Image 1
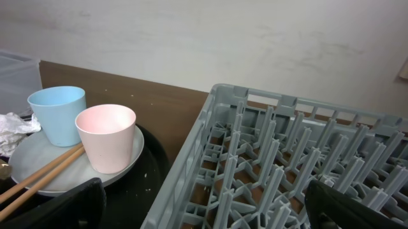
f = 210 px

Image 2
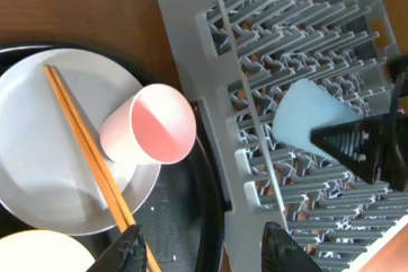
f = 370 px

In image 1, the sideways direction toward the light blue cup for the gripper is left.
